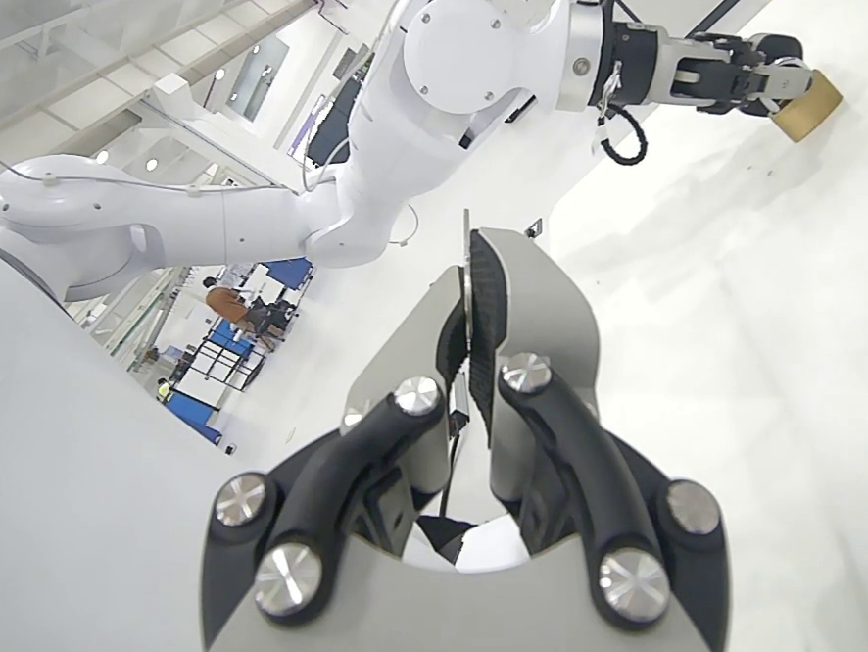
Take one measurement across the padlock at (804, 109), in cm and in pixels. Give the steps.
Physical size ≈ 4.7 cm
Edge pixels: (783, 131), (831, 83)
Apparent size = √((831 - 783)² + (131 - 83)²) = 68 px
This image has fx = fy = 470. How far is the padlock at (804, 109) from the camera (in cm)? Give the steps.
Depth = focal length × physical size / apparent size = 470 × 4.7 / 68 = 32.5 cm
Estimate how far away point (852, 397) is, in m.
0.233
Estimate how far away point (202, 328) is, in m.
4.846
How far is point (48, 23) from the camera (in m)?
3.841
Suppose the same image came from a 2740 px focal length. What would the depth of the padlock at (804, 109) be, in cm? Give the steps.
Depth = focal length × physical size / apparent size = 2740 × 4.7 / 68 = 189.4 cm
